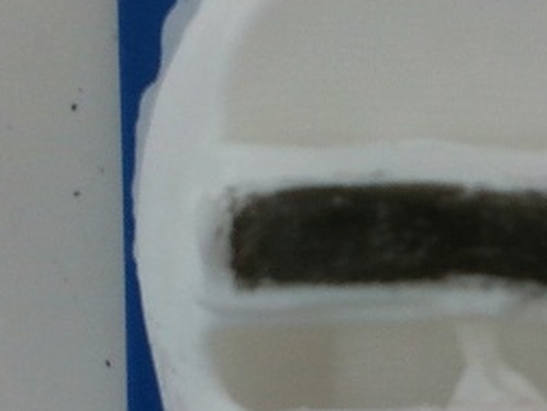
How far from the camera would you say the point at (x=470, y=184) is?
I'd say 8.6 centimetres.
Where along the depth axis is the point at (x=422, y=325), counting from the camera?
Somewhere near 8.7 centimetres.
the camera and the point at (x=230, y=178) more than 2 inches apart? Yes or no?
yes
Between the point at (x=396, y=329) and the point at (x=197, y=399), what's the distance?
It's about 2.1 centimetres.
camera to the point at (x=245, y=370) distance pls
The depth is 9.1 centimetres.
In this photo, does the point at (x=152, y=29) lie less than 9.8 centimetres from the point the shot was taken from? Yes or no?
no
